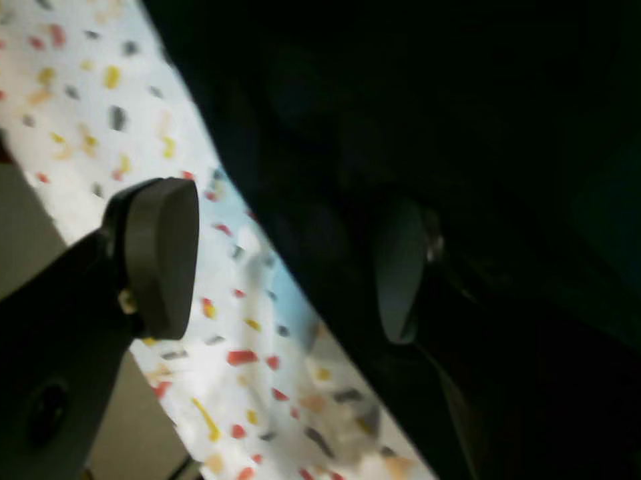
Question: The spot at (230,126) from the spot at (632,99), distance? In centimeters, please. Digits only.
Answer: 15.1

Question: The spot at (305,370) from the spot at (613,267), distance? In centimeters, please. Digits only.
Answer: 13.3

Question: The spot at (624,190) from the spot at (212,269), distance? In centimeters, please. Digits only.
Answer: 17.9

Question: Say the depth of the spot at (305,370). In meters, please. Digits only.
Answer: 0.189

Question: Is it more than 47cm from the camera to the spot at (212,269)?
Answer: No.

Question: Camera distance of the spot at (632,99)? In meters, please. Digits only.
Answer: 0.139

